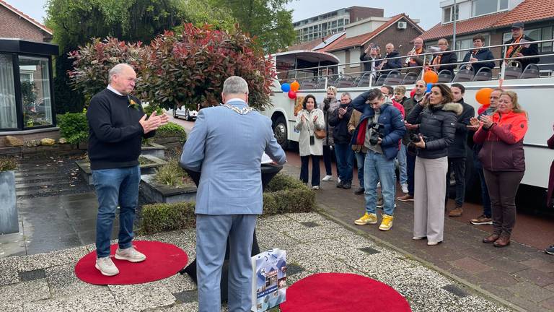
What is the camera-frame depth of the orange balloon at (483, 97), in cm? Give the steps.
Opposite edges: (475, 96), (490, 96)
Real span across the view ≈ 24.1 cm
Span in pixels = 490 − 475 = 15 px
Focal length ≈ 450 px
Distance = focal length × real span ÷ span in pixels = 450 × 24.1 ÷ 15 = 723.0 cm
